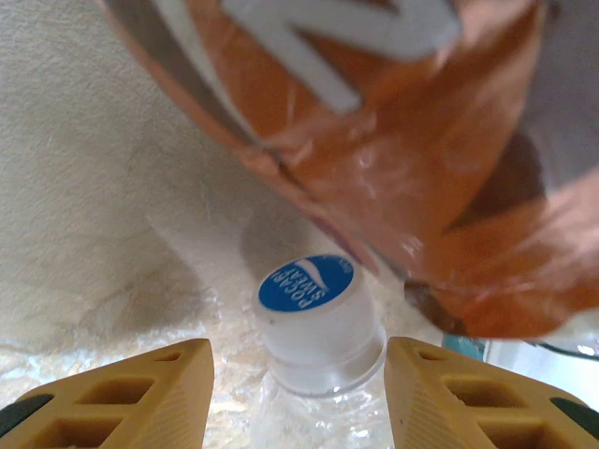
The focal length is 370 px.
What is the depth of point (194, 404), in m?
0.079
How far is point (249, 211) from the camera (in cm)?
9.3
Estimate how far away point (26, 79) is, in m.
0.061
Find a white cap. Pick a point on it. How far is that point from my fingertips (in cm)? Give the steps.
Where the fingertips would meet: at (300, 355), depth ≈ 9.4 cm
White cap: at (319, 323), depth ≈ 8.0 cm
Ahead = object depth - fingertip depth = 8.0 - 9.4 = -1.4 cm
Right of the fingertips ≈ 0.4 cm
Down from the fingertips ≈ -1.2 cm
Total distance = √(ahead² + right² + down²) = √((-1.4)² + 0.4² + (-1.2)²) = 1.9 cm
